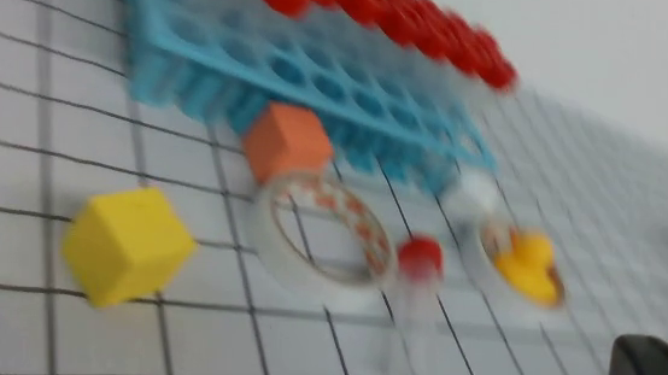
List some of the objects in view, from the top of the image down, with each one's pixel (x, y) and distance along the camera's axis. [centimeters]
- red-capped tube: [402, 23], 45.7 cm
- red-capped tube: [501, 75], 51.8 cm
- orange cube: [285, 138], 41.9 cm
- yellow cube: [123, 246], 28.9 cm
- yellow rubber duck: [527, 265], 51.5 cm
- white tape roll: [480, 269], 50.7 cm
- white tape roll: [292, 270], 38.1 cm

